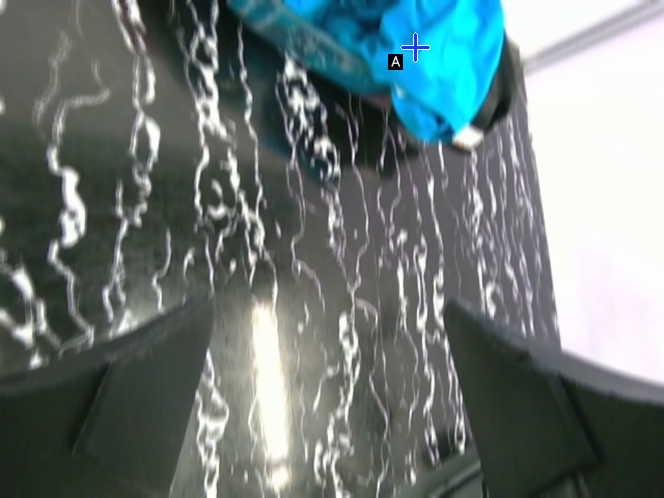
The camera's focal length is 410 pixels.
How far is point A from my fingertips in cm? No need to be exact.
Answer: 29
